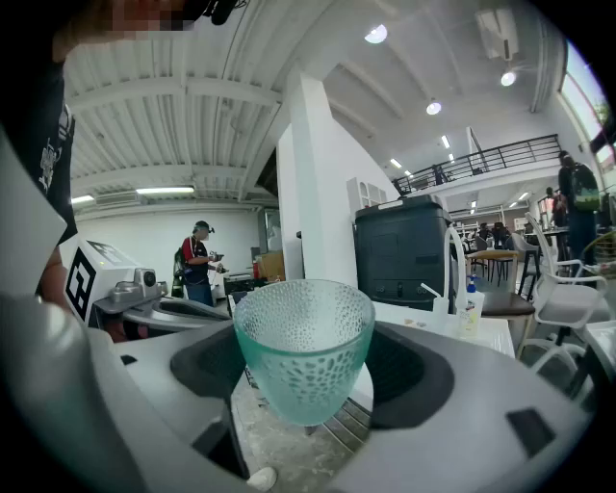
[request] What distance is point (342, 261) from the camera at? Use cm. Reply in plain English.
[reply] From the viewpoint of this photo, point (342, 261) is 79cm away.
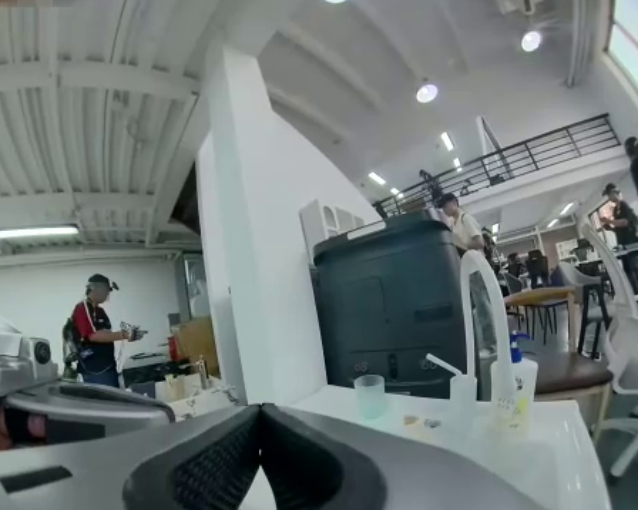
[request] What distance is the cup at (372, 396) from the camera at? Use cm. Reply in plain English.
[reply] From the viewpoint of this photo, the cup at (372, 396) is 47cm away.
